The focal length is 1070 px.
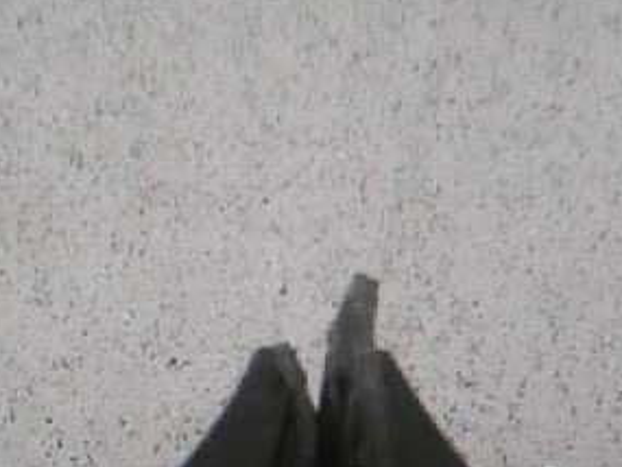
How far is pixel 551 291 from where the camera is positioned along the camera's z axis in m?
0.339

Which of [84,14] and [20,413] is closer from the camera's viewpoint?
[20,413]

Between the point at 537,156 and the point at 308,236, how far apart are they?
0.084 m

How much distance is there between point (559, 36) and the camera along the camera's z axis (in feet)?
1.266

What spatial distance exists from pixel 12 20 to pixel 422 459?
0.338 meters

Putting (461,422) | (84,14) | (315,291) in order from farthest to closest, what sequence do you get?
1. (84,14)
2. (315,291)
3. (461,422)

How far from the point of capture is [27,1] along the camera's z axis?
15.70 inches

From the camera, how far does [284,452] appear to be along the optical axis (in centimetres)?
10.0

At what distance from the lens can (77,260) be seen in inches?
13.70

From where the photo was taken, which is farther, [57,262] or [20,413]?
[57,262]

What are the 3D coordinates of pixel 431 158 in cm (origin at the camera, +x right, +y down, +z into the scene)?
(4.1, -2.6, 36.3)

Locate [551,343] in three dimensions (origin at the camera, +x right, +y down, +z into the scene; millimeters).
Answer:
(74, 34, 331)

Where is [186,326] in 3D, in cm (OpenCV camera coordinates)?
(-3.9, 2.9, 33.7)

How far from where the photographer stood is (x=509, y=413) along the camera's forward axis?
0.321 meters

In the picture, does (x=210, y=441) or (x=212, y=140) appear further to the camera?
(x=212, y=140)

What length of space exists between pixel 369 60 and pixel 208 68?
58 millimetres

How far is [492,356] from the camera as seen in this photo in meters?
0.329

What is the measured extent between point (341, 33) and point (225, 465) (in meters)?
0.311

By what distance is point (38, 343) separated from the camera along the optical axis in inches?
13.19

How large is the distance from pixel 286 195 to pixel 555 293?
3.66 inches

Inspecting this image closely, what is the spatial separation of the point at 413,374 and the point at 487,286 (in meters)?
0.038

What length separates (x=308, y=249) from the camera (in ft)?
1.141

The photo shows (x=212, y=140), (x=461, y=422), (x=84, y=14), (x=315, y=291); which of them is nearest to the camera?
(x=461, y=422)
